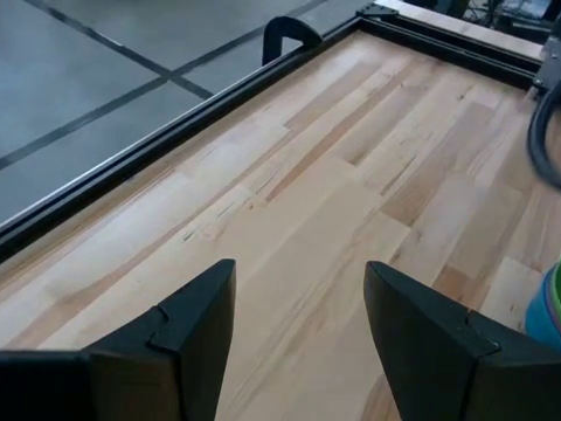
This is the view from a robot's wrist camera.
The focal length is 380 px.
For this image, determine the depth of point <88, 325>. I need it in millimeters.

Estimated at 313 millimeters.

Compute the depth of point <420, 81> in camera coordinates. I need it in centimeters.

About 59.0 centimeters.

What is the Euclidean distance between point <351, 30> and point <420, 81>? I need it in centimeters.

Close to 17.3 centimeters.

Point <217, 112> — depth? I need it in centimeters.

Maybe 49.4 centimeters.

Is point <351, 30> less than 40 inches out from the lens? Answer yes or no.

yes

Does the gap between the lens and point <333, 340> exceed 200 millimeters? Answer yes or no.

yes

